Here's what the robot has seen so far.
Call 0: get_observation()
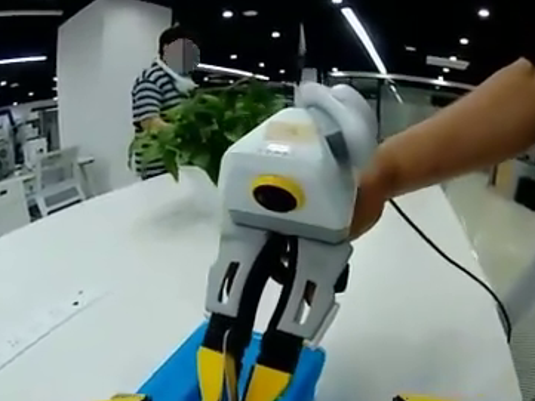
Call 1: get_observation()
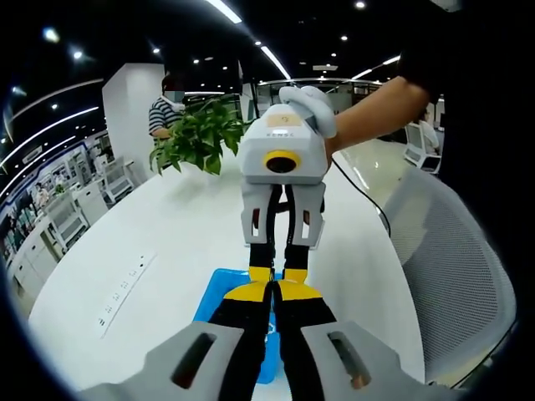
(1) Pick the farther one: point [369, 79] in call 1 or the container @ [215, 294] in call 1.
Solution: point [369, 79] in call 1
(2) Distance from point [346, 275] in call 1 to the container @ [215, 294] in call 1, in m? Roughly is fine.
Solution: 0.2
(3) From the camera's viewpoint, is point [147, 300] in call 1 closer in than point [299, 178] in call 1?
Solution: no
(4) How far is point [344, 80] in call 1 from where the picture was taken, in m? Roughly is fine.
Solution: 4.5
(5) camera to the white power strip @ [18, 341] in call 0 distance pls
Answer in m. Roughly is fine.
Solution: 0.3
